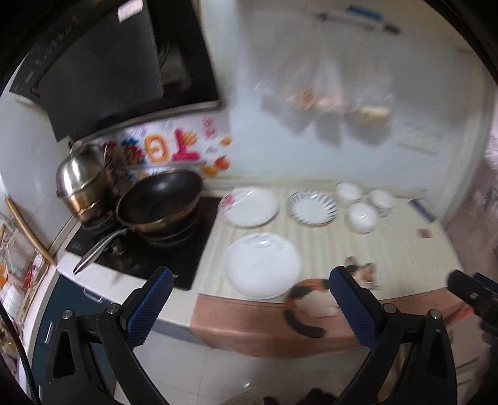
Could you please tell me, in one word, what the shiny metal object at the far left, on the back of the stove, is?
Pot
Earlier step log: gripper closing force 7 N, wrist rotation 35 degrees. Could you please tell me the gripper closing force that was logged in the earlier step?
The logged gripper closing force was 7 N.
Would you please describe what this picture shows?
A robot's dark gripper jaws with blue pads reach toward a kitchen counter holding plates and small white bowls, beside a black cooktop with a pan and a metal pot.
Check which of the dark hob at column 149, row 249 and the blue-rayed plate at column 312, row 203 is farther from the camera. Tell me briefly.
I think the blue-rayed plate.
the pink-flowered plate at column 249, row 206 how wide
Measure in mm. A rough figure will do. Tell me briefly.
I'd estimate 214mm.
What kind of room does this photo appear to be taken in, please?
It appears to be taken in a kitchen.
